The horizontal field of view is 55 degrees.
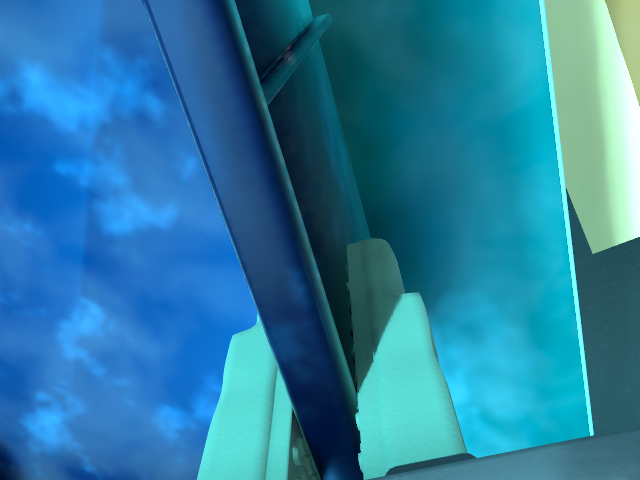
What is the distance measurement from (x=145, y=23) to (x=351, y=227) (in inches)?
3.29

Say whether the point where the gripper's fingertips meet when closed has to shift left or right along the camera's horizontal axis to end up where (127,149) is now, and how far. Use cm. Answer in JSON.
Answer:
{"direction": "left", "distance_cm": 6.5}

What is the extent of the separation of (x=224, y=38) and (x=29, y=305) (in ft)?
0.619

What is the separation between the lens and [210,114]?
0.074m

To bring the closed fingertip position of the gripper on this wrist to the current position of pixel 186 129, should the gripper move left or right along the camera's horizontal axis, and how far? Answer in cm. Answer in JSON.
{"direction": "left", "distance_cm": 4.5}

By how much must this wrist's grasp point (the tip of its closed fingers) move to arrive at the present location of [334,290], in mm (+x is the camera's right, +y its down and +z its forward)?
(-1, 0, -24)

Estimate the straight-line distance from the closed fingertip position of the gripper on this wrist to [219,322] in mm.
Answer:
80

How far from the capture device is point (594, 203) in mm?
725

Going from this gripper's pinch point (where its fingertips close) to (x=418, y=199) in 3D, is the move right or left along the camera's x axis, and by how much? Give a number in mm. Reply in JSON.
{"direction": "right", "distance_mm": 39}

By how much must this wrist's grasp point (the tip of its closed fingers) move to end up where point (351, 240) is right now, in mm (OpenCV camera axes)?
(5, -11, 8)

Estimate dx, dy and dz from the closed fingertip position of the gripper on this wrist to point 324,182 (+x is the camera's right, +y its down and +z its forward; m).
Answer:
(-0.003, -0.024, -0.012)

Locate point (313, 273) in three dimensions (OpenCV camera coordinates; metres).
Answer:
(-0.001, 0.005, 0.088)

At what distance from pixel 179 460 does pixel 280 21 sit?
0.633 ft

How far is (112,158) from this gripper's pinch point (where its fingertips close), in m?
0.090

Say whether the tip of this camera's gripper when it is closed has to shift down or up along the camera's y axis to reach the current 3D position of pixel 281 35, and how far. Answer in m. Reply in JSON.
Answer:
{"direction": "up", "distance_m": 0.053}

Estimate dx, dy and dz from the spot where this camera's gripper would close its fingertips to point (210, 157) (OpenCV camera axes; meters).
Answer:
(-0.018, -0.021, -0.076)

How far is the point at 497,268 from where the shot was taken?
27.7 cm

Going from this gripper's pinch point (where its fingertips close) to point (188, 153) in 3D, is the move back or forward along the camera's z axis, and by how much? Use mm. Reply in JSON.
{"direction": "forward", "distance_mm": 39}

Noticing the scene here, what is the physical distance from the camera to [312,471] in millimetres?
98

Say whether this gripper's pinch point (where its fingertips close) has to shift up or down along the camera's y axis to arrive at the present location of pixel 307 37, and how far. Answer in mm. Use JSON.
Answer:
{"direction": "up", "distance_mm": 54}
